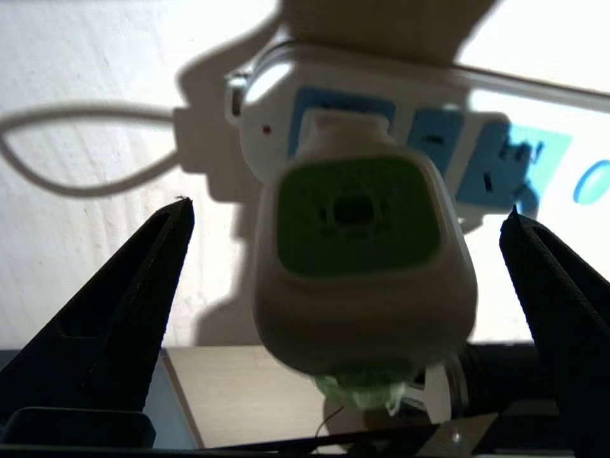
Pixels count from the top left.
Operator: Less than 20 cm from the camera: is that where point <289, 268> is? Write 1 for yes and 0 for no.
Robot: 1
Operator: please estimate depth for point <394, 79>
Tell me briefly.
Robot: 15.8 cm or so.
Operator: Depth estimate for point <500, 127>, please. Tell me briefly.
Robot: Approximately 17.0 cm.
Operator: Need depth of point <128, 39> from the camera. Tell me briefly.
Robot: Maybe 17.2 cm.
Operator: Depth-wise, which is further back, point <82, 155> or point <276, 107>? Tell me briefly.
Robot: Point <82, 155> is further away.
